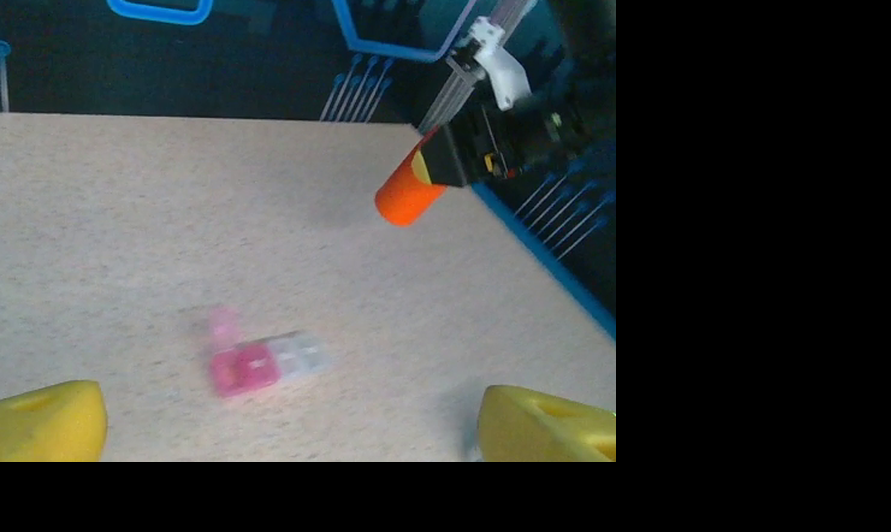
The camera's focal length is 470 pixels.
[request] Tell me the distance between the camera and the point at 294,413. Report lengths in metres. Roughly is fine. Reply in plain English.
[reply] 0.44 meters.
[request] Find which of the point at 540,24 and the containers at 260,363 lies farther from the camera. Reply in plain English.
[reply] The point at 540,24 is the farther one.
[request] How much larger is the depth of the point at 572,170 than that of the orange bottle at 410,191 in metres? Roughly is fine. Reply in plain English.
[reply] The point at 572,170 sits 0.31 meters further back.
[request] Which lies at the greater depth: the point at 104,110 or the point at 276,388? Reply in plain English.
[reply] The point at 104,110.
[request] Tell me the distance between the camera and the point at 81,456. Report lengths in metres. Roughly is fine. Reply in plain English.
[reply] Around 0.07 meters.
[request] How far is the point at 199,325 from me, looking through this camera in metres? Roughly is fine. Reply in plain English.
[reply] About 0.47 meters.
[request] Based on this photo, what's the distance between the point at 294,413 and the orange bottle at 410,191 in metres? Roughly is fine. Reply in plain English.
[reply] It's about 0.25 meters.
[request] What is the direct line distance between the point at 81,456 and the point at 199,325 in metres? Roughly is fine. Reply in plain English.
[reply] Estimated: 0.40 meters.
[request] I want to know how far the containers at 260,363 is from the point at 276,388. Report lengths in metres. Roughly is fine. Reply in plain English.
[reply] roughly 0.03 meters
